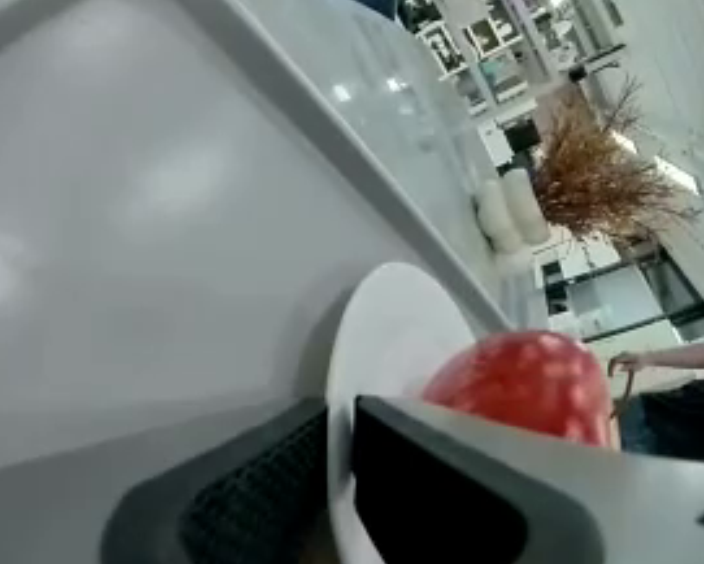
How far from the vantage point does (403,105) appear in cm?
39.7

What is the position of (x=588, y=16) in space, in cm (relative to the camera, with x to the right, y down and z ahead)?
(150.8, -158.7, 188.9)

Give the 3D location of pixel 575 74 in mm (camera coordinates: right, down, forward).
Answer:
(1329, -1168, 1916)

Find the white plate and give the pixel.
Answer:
(388, 349)

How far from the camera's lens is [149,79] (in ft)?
0.347

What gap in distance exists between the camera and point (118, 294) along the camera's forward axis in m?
0.088

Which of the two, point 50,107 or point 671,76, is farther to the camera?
point 671,76

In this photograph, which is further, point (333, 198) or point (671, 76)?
point (671, 76)

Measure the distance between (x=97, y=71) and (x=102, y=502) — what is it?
0.365ft

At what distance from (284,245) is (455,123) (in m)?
0.596

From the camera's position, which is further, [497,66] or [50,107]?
[497,66]

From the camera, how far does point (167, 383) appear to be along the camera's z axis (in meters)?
0.095

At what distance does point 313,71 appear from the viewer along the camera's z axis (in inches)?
9.34

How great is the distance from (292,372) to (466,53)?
257.2 centimetres

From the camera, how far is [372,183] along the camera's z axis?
0.659 ft

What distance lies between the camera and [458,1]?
1.969 meters

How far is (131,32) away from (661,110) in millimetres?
5344

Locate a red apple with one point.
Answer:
(526, 380)

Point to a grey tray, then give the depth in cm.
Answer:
(27, 232), 7.1 cm

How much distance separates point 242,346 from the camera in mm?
118
